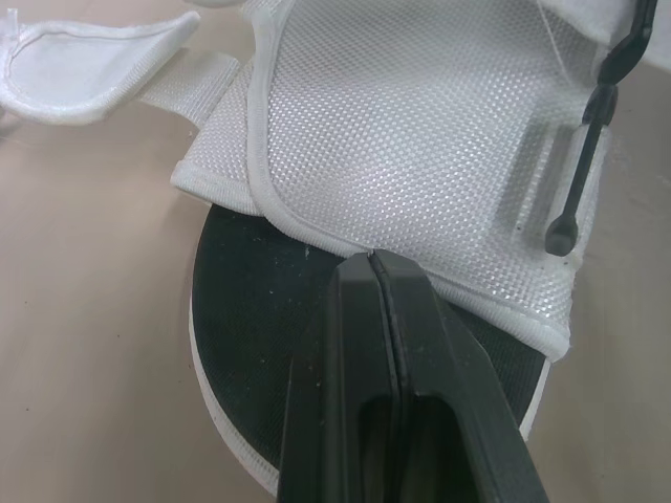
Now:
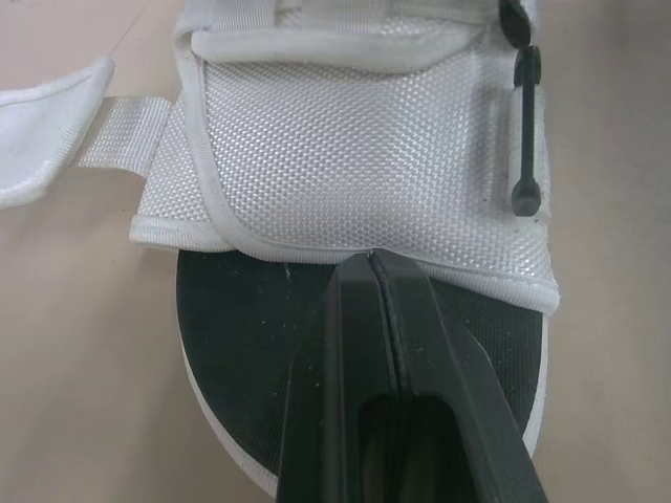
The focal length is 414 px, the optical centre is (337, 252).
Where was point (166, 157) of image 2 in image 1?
moved
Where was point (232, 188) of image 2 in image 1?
moved
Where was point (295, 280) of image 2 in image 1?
moved
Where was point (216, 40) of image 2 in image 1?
moved
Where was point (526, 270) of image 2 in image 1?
moved
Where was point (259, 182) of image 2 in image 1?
moved
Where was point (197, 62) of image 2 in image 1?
moved
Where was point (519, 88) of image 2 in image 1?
moved
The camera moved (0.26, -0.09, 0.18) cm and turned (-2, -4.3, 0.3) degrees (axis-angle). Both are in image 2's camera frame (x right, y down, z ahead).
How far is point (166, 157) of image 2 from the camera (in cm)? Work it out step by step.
Same point in image 1: it moved, so can't triangulate
Depth by eye ≈ 11.5 cm
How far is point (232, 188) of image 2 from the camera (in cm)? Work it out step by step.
Same point in image 1: it moved, so can't triangulate
Depth by eye ≈ 10.6 cm
